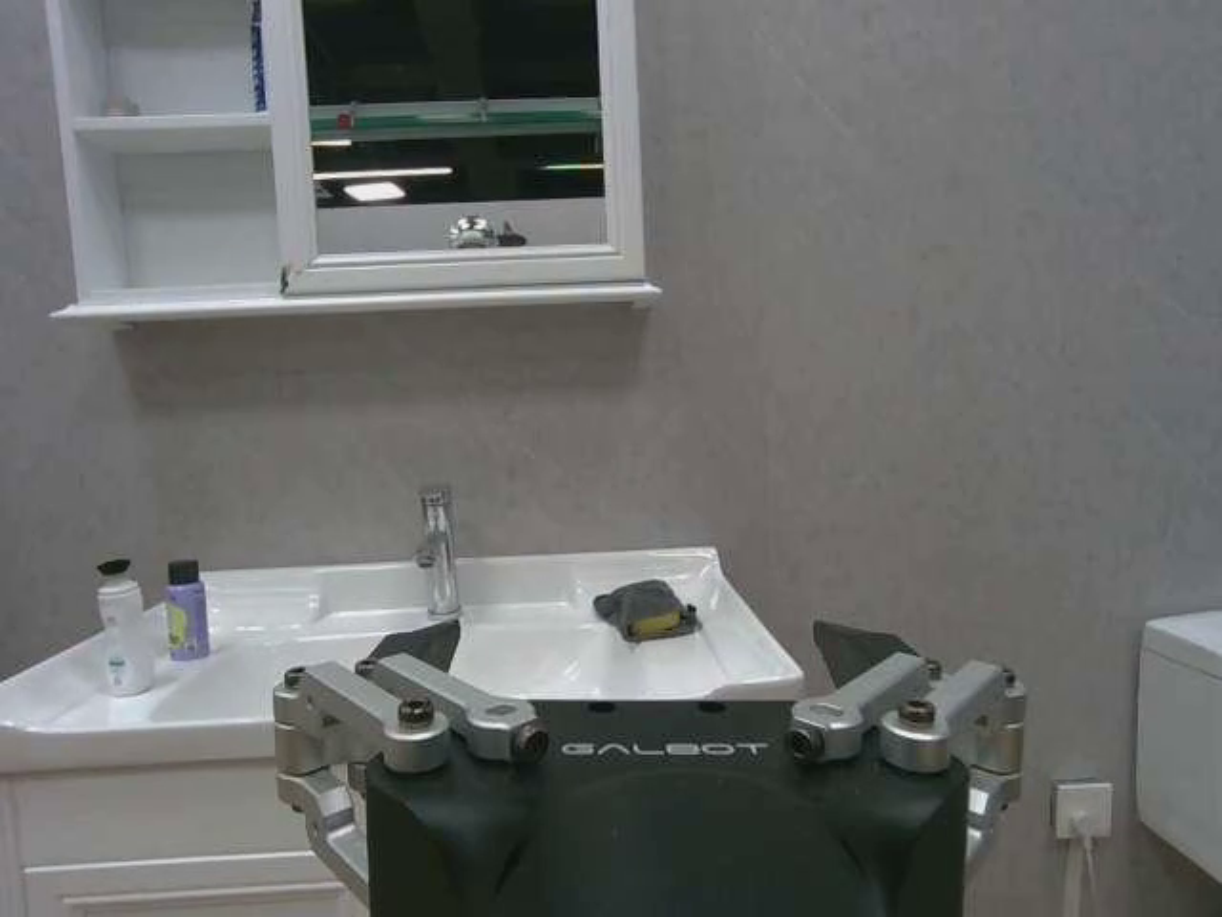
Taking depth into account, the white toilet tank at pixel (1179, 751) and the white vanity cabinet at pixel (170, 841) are 48.5 inches apart.
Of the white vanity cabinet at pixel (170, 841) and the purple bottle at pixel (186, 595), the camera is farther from the purple bottle.
